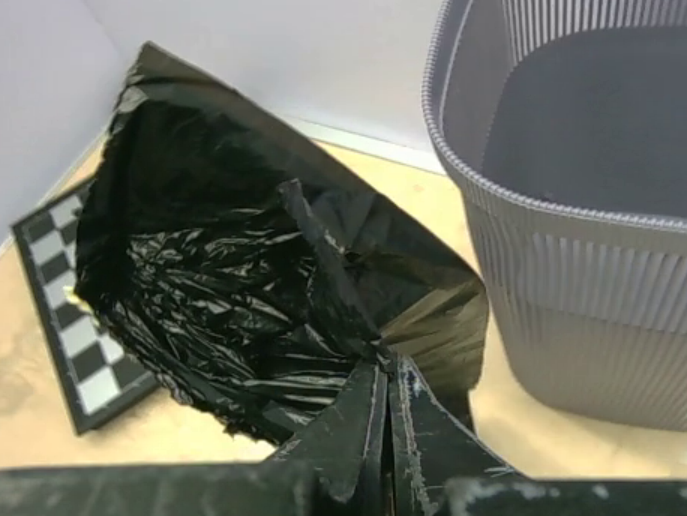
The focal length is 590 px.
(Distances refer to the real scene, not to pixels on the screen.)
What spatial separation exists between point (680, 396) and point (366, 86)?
1.411ft

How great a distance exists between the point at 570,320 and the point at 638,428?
195 millimetres

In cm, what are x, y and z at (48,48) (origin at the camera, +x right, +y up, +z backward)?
(-37.1, 26.3, -79.1)

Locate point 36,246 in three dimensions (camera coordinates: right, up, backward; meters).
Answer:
(-0.351, 0.012, -0.707)

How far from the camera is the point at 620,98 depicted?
0.425 meters

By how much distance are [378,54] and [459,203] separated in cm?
16.5

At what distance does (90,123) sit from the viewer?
86.7 cm

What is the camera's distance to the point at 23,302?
69.3 centimetres

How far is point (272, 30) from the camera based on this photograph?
649 mm

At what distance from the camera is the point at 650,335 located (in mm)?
290

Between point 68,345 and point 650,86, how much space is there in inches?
22.76

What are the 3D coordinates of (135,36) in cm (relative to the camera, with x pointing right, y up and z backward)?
(-26.9, 28.8, -81.0)

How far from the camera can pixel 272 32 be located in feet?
2.128

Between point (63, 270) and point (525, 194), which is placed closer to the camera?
point (525, 194)

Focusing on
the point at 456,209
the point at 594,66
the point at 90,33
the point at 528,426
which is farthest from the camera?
the point at 90,33

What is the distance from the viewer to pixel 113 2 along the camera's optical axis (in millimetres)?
776

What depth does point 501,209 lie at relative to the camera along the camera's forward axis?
0.760ft

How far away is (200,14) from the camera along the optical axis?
0.695 m

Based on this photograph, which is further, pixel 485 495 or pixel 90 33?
pixel 90 33

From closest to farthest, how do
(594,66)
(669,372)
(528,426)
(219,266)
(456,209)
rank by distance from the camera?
1. (219,266)
2. (669,372)
3. (594,66)
4. (528,426)
5. (456,209)

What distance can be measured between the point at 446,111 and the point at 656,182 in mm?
287

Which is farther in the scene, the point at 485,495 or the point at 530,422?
the point at 530,422

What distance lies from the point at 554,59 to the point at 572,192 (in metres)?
0.135
